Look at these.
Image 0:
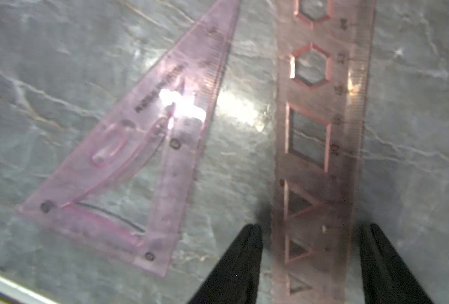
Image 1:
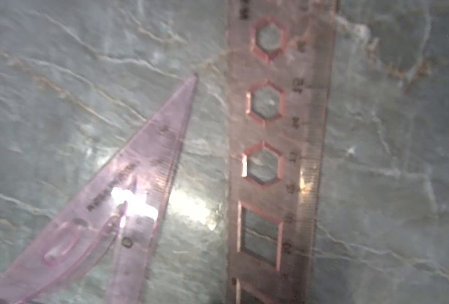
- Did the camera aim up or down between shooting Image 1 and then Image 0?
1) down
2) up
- 1
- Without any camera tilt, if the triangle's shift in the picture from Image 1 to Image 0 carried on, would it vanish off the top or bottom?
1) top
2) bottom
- 1
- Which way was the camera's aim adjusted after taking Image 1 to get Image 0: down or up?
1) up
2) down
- 2
